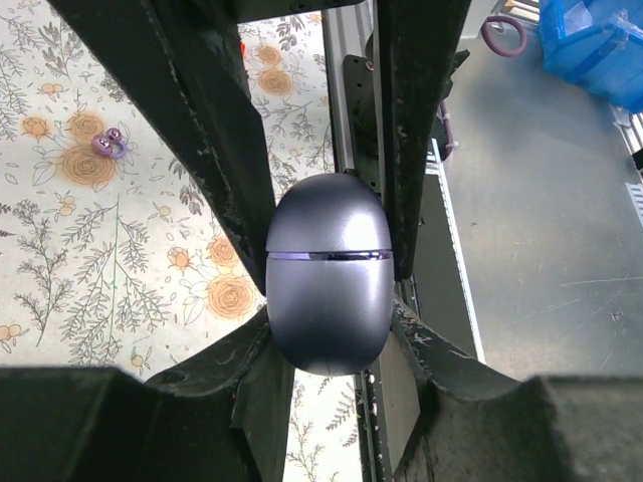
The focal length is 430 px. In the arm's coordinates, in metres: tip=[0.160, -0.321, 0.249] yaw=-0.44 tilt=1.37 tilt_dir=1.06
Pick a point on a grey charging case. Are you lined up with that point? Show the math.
Grey charging case: at (331, 271)
Where the gripper would land if lowered straight down: (243, 397)
Gap right in the image ≈ -0.021 m (as if seen from straight overhead; perspective puts the point's pixel right of the landing spot)
Gap up in the image ≈ -0.018 m (as if seen from straight overhead; perspective puts the point's pixel above the landing spot)
Image right, in the arm's axes = (cos(yaw), sin(yaw)) = (cos(-0.44), sin(-0.44)) = (0.905, -0.426)
Image up, in the arm's axes = (-sin(yaw), cos(yaw)) = (0.426, 0.905)
Move = gap right · image right + gap up · image up = -0.021 · (0.905, -0.426) + (-0.018) · (0.426, 0.905) = (-0.027, -0.007) m
New position = tip + move = (0.160, -0.321) + (-0.027, -0.007) = (0.133, -0.328) m
Length of the move = √((-0.027)² + (-0.007)²) = 0.028 m
Lined up (within 0.02 m)? 0.028 ≥ 0.02, so no
